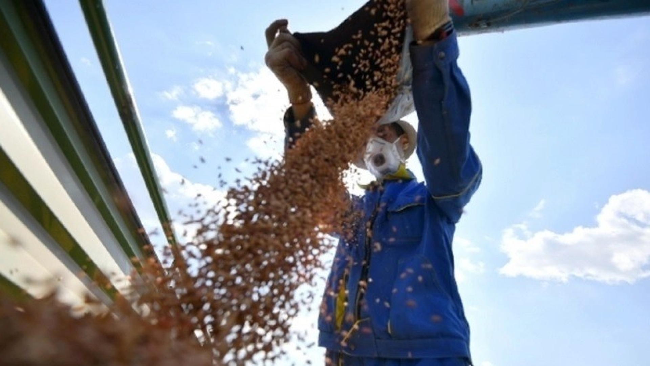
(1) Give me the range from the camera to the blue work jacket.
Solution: 1.82 m
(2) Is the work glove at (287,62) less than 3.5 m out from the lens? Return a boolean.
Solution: True
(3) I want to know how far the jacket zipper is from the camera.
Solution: 1.81 m
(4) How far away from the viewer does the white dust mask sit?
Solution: 2.00 m
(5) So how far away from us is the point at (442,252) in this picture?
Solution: 1.75 m
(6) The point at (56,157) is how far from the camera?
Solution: 1.32 m
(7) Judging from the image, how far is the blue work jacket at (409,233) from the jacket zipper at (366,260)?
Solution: 0.15 m
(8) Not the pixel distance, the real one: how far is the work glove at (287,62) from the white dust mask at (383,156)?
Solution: 0.43 m
